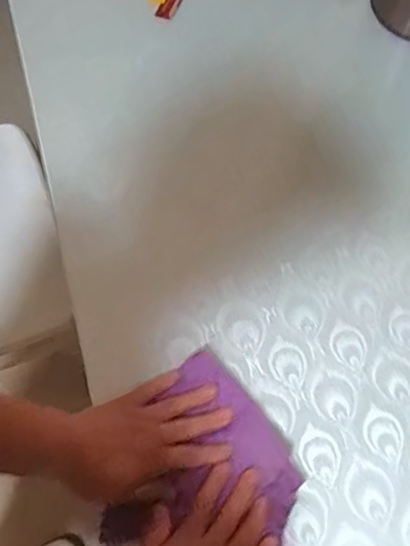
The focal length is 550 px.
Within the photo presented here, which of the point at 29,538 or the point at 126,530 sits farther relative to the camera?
the point at 29,538

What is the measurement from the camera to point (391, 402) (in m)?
0.570

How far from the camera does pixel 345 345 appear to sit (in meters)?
0.593

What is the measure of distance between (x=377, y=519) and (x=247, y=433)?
14.6 cm

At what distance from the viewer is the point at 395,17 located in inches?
29.51

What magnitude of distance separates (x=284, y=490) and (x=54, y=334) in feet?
2.132

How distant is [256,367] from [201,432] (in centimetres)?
9.0

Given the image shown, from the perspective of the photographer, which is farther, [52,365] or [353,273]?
[52,365]

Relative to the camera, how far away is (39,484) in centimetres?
115.7

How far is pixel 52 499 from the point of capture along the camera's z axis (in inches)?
45.85

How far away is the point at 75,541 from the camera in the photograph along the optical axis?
1.174 m

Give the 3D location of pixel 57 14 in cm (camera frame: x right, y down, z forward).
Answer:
(-31.3, -55.0, 115.2)

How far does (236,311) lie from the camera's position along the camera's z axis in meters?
0.602

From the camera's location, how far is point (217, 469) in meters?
0.523

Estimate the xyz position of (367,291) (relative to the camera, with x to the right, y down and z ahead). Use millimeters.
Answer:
(183, 21, 614)

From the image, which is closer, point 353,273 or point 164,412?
point 164,412

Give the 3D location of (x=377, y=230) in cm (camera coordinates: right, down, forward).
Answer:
(20.4, -5.0, 63.9)

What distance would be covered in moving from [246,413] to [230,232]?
21.0cm

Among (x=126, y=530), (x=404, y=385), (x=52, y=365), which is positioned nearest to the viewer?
(x=126, y=530)

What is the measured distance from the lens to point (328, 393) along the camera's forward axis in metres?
0.574

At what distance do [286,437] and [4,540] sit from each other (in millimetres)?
840

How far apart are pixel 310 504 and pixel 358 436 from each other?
3.18 inches

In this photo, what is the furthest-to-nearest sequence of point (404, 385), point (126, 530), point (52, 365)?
point (52, 365) → point (404, 385) → point (126, 530)
